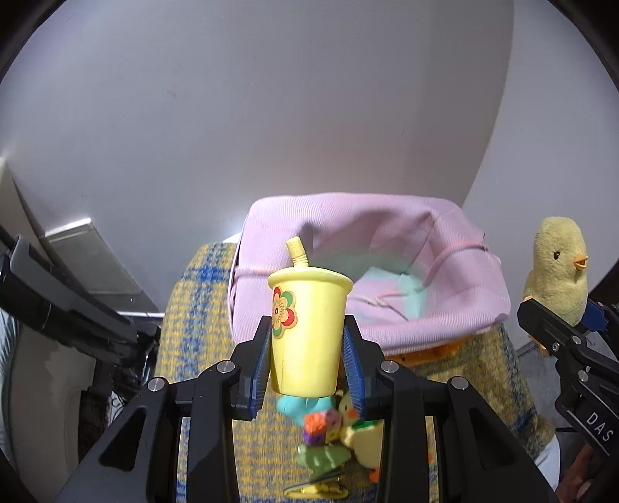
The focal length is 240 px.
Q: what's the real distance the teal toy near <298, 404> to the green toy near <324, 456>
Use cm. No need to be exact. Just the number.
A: 7
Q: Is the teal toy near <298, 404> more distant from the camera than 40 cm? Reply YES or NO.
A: NO.
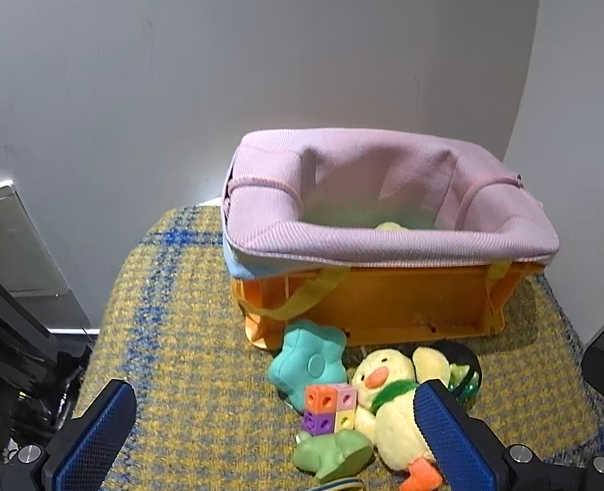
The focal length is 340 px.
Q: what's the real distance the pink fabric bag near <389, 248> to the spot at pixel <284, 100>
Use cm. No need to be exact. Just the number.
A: 32
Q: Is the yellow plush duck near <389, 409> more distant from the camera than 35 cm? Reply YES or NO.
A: NO.
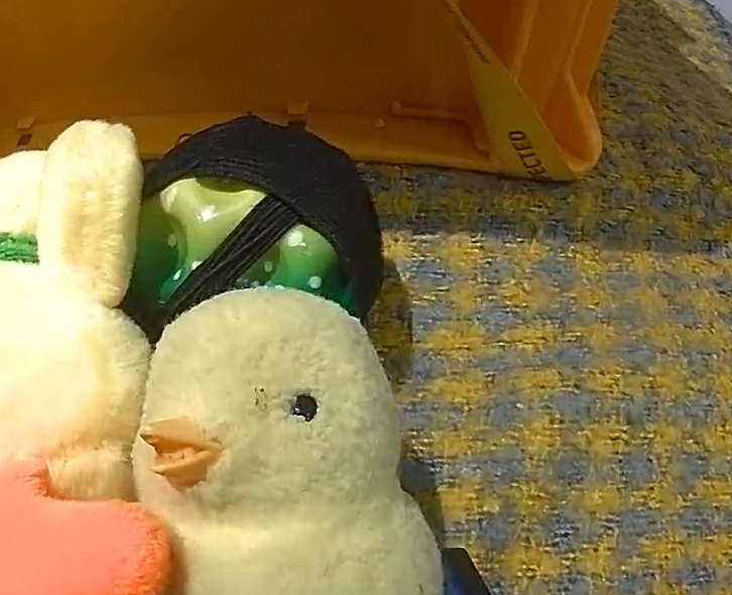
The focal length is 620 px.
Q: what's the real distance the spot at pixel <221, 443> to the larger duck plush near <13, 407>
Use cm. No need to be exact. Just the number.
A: 4
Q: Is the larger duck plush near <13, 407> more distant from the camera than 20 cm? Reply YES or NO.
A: NO.
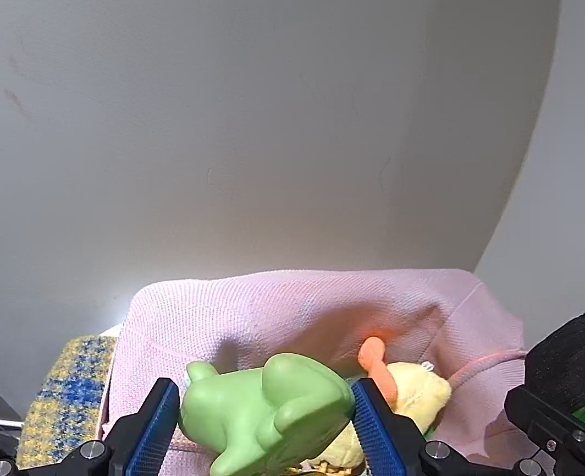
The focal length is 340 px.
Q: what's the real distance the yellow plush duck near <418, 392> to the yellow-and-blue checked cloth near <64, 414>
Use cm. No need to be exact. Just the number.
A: 34
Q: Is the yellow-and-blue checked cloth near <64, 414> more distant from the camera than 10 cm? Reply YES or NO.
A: YES.
